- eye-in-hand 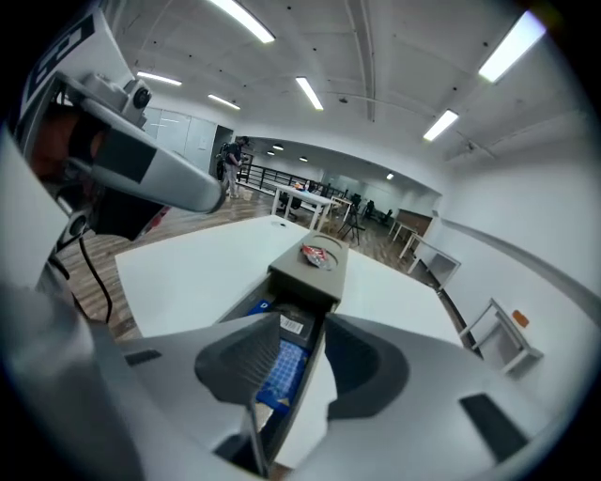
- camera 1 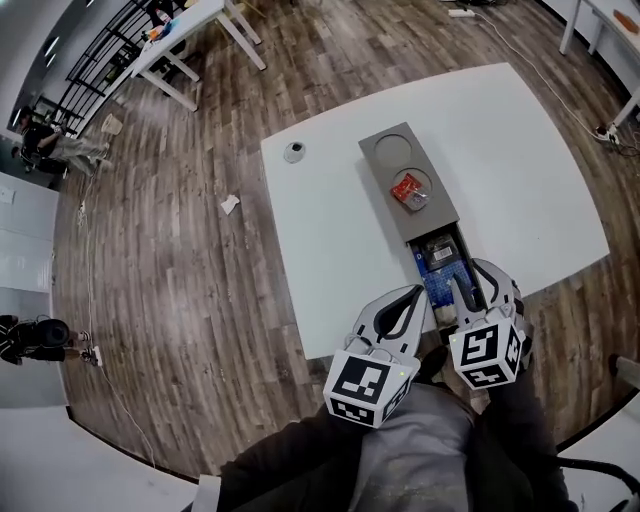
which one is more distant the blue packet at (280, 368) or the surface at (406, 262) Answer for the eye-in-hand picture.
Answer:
the surface at (406, 262)
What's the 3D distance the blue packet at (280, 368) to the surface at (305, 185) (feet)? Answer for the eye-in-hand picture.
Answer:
8.3 ft
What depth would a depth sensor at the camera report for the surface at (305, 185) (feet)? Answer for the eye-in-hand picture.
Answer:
7.8 ft
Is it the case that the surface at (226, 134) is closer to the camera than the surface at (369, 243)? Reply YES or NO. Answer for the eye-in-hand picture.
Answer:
NO
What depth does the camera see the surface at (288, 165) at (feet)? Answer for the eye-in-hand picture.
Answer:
16.9 ft
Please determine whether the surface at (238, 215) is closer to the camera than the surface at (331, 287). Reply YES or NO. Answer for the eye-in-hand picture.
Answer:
NO
